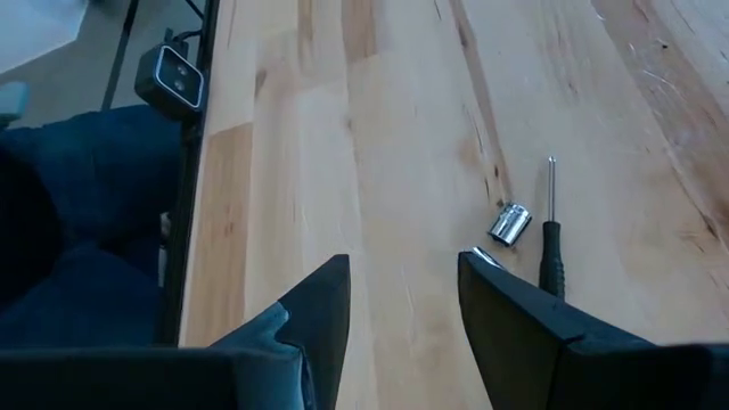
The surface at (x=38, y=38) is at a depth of 219.9 centimetres.
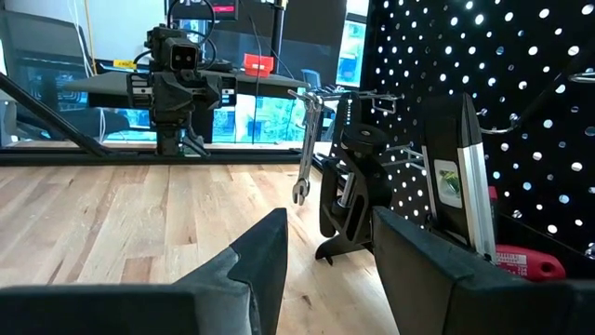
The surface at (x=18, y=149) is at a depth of 64.1 centimetres.
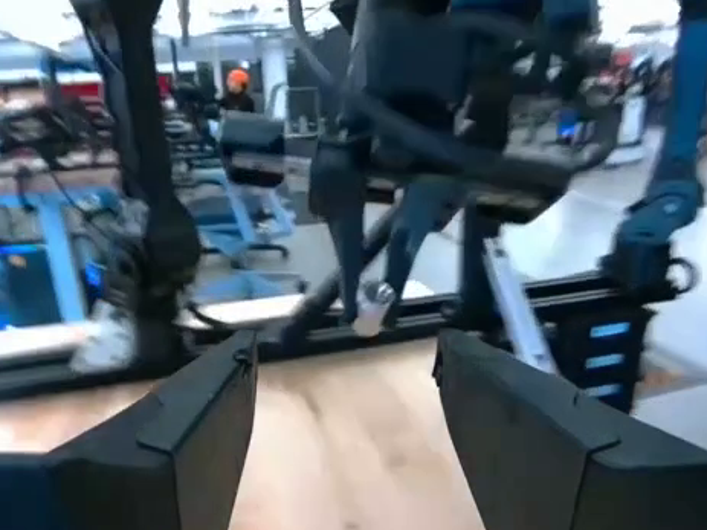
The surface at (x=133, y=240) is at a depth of 44.9 centimetres.
